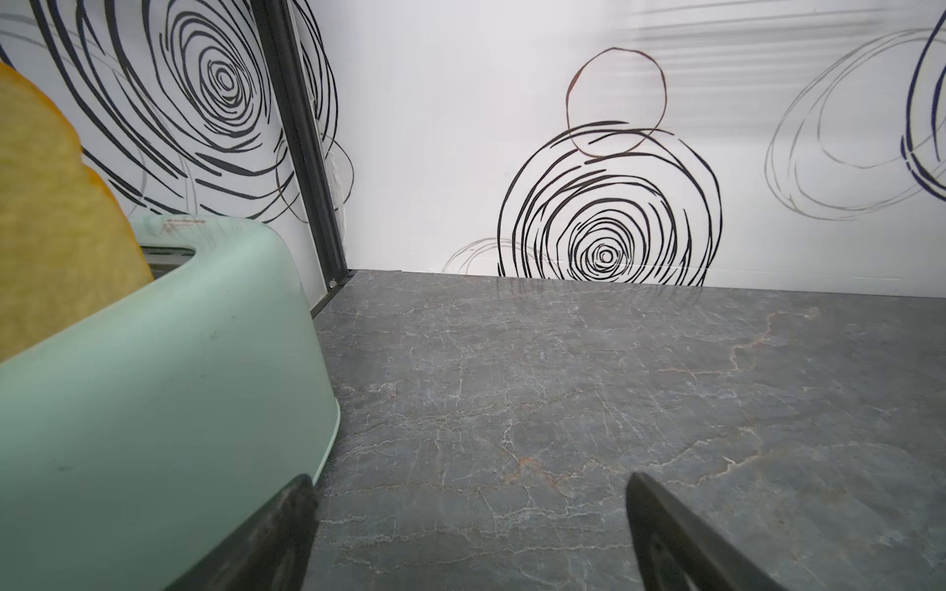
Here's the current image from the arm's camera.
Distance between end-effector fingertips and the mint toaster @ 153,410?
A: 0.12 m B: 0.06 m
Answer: A
